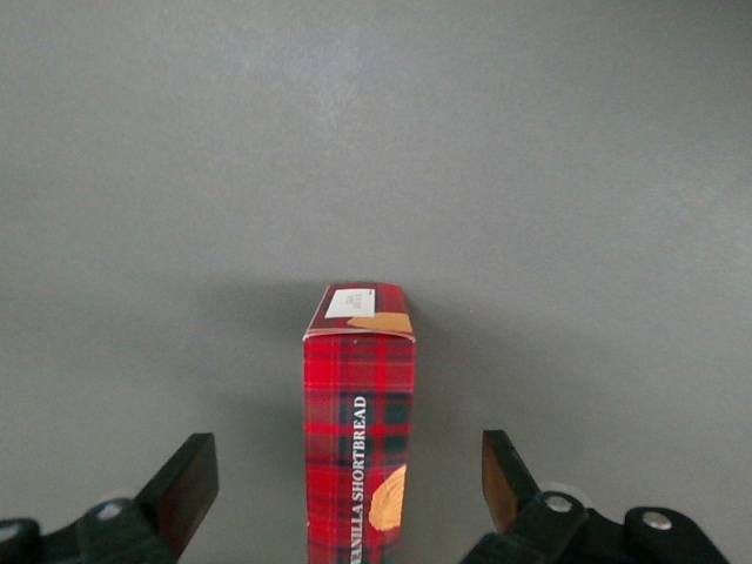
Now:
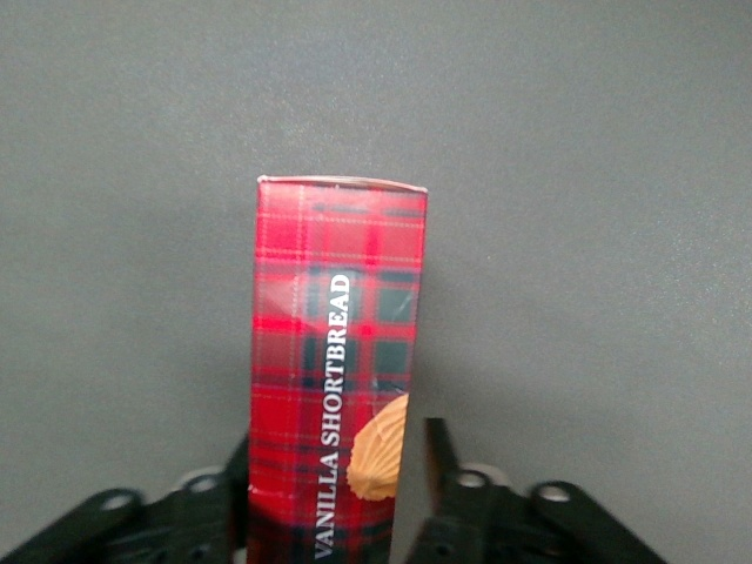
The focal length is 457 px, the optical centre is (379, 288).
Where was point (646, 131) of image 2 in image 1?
[600, 199]
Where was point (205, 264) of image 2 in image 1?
[254, 325]
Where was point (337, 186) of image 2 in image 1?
[355, 340]
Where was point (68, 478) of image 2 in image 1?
hidden
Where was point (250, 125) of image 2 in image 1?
[281, 216]
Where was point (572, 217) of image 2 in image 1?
[540, 272]
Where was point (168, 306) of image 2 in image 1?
[230, 357]
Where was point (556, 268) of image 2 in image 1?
[527, 312]
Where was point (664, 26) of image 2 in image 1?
[614, 112]
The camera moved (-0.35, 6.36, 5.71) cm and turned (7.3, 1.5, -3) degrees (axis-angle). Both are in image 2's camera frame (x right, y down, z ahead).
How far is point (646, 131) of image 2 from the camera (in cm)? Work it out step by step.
Match in image 1: (600, 199)
Lens distortion: small
With the camera's turn undone = (600, 199) rotated by (-7.3, -1.5, 3) degrees = (585, 270)
Shift in y = 270 - 131 = 139 px
Pixels from centre = 270 - 288 = -18 px
Depth = (focal length * move down - pixels from centre * move ahead) / shift = (457 * 6.36 - (-18) * 5.71) / 139 = (2906.52 - (-102.78)) / 139 = 3009.3 / 139 = 21.6 cm
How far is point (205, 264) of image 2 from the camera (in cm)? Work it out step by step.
Match in image 1: (254, 325)
Lens distortion: small
With the camera's turn undone = (254, 325) rotated by (-7.3, -1.5, 3) degrees = (235, 378)
Shift in y = 378 - 264 = 114 px
Pixels from centre = 378 - 288 = 90 px
Depth = (focal length * move down - pixels from centre * move ahead) / shift = (457 * 6.36 - 90 * 5.71) / 114 = (2906.52 - 513.9) / 114 = 2392.62 / 114 = 21.0 cm
